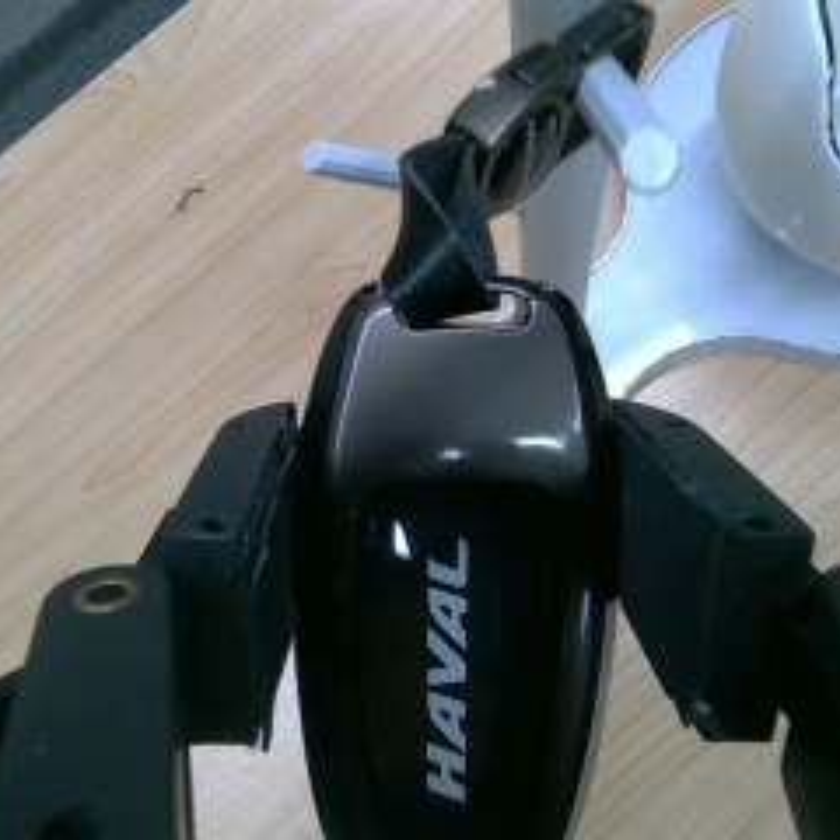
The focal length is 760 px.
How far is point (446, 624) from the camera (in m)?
0.09
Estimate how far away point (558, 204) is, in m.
0.18
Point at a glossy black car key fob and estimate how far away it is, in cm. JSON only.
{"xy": [453, 530], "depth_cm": 9.2}
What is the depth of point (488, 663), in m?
0.09
